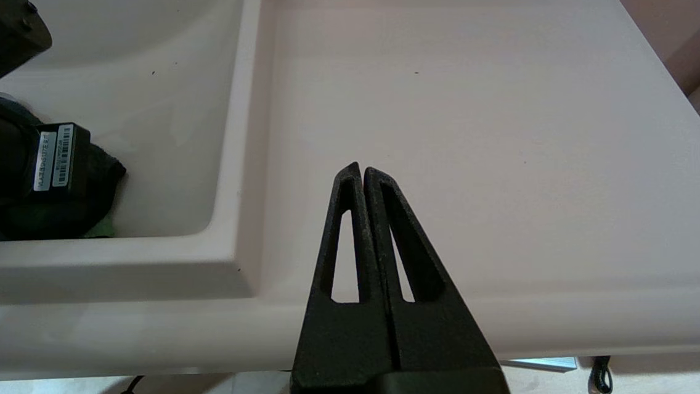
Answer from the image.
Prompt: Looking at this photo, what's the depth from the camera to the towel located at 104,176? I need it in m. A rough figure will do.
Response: 0.30

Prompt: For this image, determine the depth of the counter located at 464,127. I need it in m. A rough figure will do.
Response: 0.32

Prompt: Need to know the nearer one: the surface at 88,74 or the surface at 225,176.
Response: surface at 225,176

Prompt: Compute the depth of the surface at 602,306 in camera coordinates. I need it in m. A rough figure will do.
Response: 0.24

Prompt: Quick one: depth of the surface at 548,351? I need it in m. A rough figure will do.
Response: 0.24

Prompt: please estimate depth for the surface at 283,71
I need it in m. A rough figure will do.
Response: 0.36

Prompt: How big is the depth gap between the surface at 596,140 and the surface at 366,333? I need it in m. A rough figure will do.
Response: 0.24

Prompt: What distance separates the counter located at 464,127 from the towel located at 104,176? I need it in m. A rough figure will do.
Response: 0.29

